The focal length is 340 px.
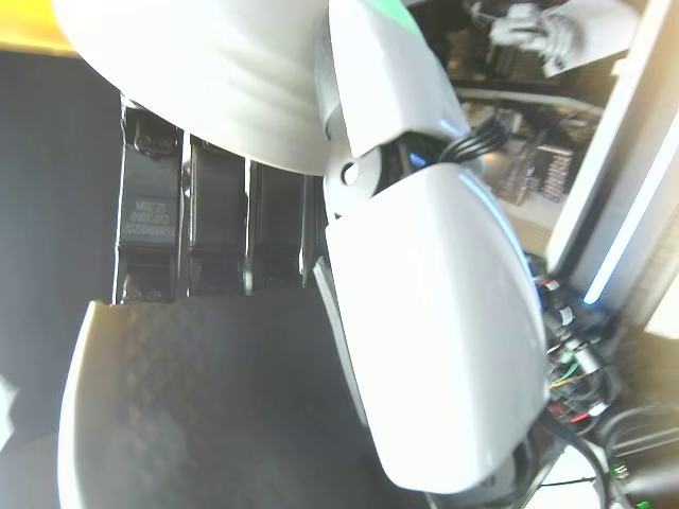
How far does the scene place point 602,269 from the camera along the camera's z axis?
426 mm

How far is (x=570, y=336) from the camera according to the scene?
0.347 m

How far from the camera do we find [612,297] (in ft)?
1.362

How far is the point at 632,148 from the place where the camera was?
0.389 m

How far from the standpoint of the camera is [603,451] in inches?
14.33

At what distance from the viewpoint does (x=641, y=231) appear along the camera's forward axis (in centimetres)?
38.5

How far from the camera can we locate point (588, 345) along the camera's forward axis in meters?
0.338

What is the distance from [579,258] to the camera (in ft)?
1.488

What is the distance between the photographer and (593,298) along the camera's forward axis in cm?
43.6
